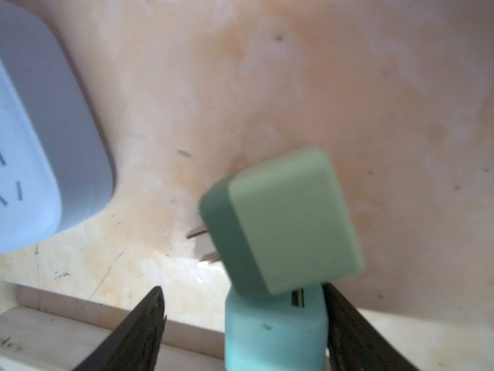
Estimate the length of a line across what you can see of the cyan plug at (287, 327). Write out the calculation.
Real size ≈ 3.7 cm
Endpoints: (225, 327), (328, 327)
Apparent size = 328 − 225 = 103 px
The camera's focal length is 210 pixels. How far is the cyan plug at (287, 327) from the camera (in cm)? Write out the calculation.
Distance = focal length × real size ÷ apparent size = 210 × 3.7 ÷ 103 = 7.5 cm
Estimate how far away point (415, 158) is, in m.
0.07
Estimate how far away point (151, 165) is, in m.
0.10
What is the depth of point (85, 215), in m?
0.10
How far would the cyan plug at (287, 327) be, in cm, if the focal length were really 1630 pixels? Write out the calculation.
Distance = focal length × real size ÷ apparent size = 1630 × 3.7 ÷ 103 = 58.6 cm
